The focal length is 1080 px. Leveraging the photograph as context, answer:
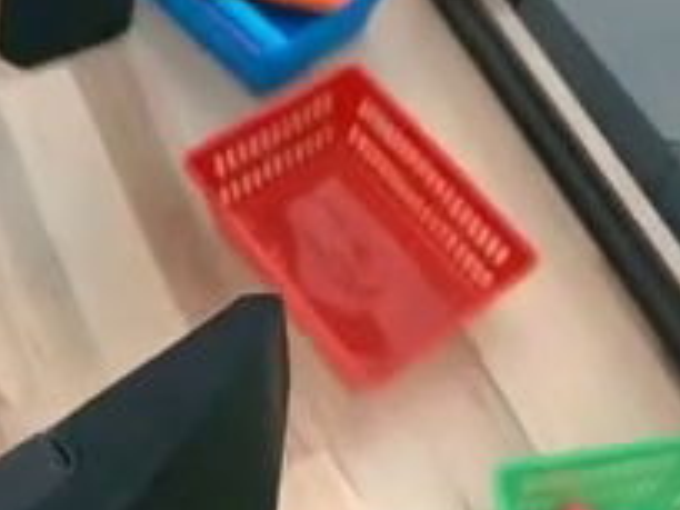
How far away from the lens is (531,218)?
615 millimetres

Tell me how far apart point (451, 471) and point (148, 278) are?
0.602 ft

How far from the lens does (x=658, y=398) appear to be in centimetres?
57.1

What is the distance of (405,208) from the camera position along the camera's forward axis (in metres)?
0.60

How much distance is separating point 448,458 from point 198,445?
0.48 metres

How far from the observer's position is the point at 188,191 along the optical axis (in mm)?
601

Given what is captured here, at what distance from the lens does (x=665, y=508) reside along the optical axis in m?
0.53

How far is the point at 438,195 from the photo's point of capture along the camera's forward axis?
57.6 cm

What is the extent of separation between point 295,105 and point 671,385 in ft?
0.82

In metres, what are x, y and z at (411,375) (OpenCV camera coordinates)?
(0.038, 0.060, 0.564)

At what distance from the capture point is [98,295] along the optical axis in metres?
0.57

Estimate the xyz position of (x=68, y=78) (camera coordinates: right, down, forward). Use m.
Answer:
(-0.155, -0.103, 0.627)

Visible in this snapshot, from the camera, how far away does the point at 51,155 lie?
602 millimetres

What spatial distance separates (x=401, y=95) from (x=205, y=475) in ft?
1.90

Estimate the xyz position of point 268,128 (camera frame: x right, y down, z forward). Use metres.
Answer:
(-0.037, -0.068, 0.572)

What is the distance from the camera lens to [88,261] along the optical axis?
22.69 inches
